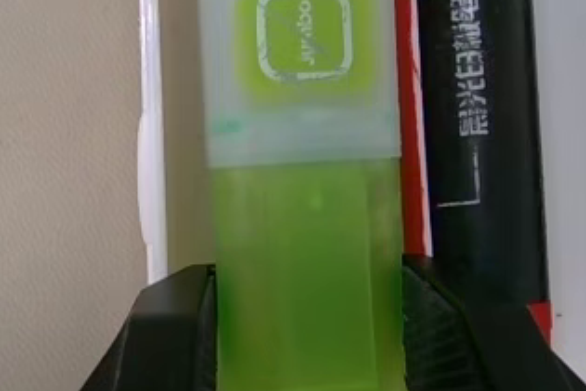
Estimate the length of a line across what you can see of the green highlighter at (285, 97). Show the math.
Physical size ≈ 2.4 cm
Edge pixels: (205, 101), (395, 93)
Apparent size = √((395 - 205)² + (101 - 93)²) = 190 px
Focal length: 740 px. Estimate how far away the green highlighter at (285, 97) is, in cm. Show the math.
Distance from the camera = focal length · physical size / apparent size = 740 · 2.4 / 190 = 9.3 cm
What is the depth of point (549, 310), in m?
0.104
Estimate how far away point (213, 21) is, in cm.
9.1
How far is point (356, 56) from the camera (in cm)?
9.1
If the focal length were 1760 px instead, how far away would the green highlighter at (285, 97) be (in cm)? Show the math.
Distance from the camera = focal length · physical size / apparent size = 1760 · 2.4 / 190 = 22.2 cm
